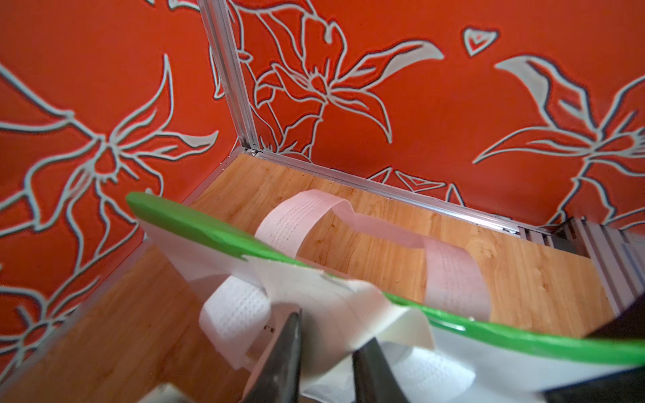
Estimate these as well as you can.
**Would you say the surface at x=477, y=55 or the surface at x=63, y=59 is farther from the camera?**
The surface at x=477, y=55.

**Estimate, in the real 3D scene, the distance from the surface at x=109, y=373 to the surface at x=68, y=62. Answer in mm.**
353 millimeters.

**What's the camera depth reading for the surface at x=68, y=62, in mm?**
266 millimeters.

**Guess how far the surface at x=348, y=319 is from the lens. Answer in mm.**
75 millimeters.

**Range to the surface at x=183, y=183, in mm?**
461 millimeters.

**The surface at x=63, y=59 to the surface at x=247, y=173, how far, in mm?**
290 millimeters.

